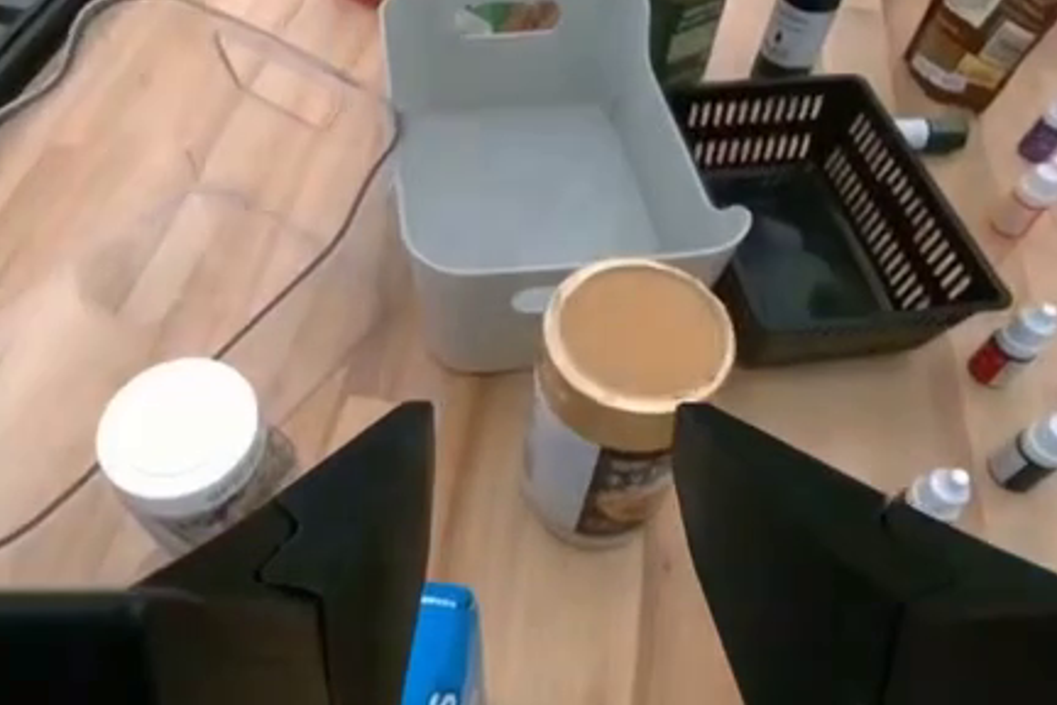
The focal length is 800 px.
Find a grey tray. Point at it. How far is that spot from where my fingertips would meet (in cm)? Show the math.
Where the fingertips would meet: at (559, 444), depth ≈ 11.0 cm
Grey tray: at (541, 179), depth ≈ 43.5 cm
Forward = object depth - fingertip depth = 43.5 - 11.0 = 32.5 cm
Right of the fingertips ≈ 2.1 cm
Down from the fingertips ≈ -8.8 cm
Straight-line distance = √(forward² + right² + down²) = √(32.5² + 2.1² + (-8.8)²) = 33.7 cm
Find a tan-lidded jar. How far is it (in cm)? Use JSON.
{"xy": [625, 397], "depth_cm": 23.2}
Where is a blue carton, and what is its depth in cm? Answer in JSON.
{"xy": [436, 662], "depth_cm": 17.2}
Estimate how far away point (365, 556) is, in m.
0.070
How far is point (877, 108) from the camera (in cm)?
40.2
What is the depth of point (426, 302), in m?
0.318
